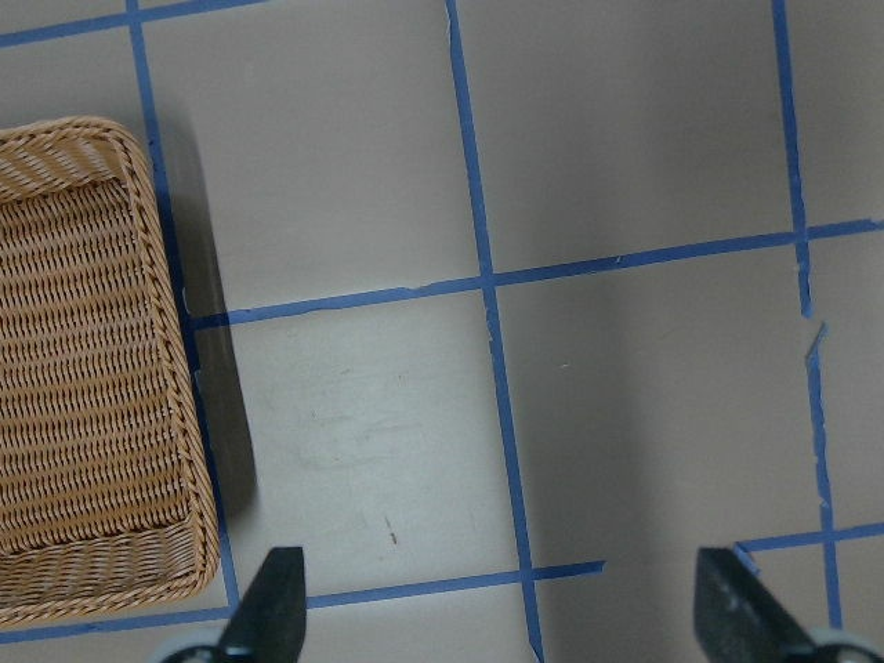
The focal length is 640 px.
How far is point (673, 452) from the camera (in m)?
0.503
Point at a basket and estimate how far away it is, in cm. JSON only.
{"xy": [108, 528], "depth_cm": 50.5}
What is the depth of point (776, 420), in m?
0.499
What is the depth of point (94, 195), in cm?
48.4
